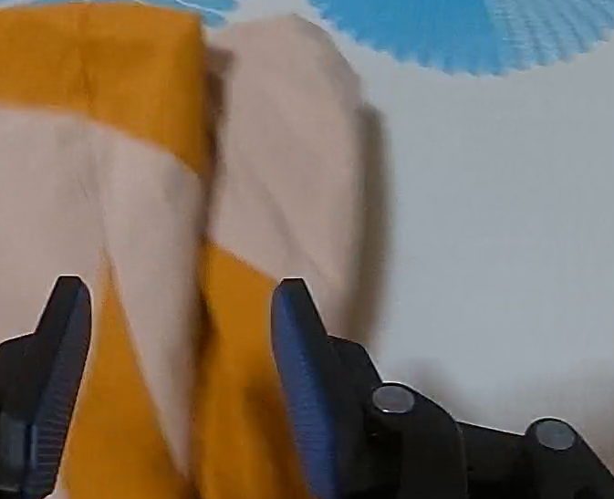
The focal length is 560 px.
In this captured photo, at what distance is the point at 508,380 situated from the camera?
0.235 meters

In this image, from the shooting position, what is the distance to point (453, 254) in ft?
0.853

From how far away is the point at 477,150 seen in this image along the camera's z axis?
276 millimetres

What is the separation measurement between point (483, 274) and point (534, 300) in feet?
0.090

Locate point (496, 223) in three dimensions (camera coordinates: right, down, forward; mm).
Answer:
(92, -9, 261)

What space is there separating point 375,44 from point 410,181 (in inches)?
3.57

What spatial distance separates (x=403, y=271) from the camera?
0.261 metres

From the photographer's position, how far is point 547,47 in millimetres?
288

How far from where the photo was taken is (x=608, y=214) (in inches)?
9.88

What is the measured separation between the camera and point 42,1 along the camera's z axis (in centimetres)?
39.1

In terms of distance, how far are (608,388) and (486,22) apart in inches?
8.23

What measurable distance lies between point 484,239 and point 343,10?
165mm

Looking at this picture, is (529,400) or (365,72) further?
(365,72)

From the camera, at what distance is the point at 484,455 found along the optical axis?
0.273 ft

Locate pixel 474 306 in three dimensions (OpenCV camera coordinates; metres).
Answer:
(0.077, 0.028, 0.250)

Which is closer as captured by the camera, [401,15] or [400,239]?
[400,239]

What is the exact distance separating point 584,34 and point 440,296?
177mm

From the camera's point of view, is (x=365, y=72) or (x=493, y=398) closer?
(x=493, y=398)

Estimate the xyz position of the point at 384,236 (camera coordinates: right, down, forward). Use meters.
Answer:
(0.037, -0.005, 0.269)

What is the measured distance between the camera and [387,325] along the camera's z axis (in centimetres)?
25.3

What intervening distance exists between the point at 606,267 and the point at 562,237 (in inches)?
1.07
